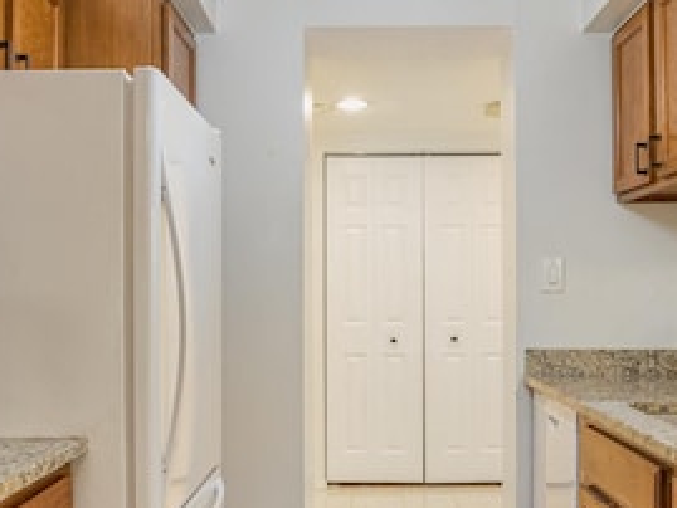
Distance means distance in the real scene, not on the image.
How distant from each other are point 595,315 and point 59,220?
1858 mm

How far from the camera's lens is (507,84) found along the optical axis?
278 centimetres

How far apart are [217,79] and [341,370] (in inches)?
92.3

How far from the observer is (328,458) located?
451cm

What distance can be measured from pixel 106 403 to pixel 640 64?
1.95 m

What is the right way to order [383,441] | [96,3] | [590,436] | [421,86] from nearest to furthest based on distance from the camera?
[590,436], [96,3], [421,86], [383,441]

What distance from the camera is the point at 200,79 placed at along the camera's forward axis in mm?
2710

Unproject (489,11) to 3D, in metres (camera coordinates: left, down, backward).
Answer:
(-0.55, -0.87, -2.68)

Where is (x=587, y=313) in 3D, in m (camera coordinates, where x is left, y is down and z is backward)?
(-0.90, 0.22, -2.59)

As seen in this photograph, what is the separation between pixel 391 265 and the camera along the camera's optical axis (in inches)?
180

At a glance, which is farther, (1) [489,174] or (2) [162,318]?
(1) [489,174]

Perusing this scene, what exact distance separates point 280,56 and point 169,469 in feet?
5.32

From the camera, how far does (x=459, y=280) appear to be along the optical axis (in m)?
4.55

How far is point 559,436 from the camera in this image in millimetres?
2159

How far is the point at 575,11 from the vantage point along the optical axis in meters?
2.67

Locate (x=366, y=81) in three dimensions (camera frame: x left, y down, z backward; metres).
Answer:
(-0.14, -0.81, -3.51)

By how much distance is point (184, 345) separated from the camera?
66.0 inches

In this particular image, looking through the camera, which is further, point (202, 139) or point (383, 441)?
point (383, 441)

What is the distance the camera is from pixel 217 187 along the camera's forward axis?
207cm

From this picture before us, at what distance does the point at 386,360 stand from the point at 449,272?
0.68 m

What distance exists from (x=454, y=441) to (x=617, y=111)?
254cm

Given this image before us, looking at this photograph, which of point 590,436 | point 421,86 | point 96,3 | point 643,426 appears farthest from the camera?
point 421,86
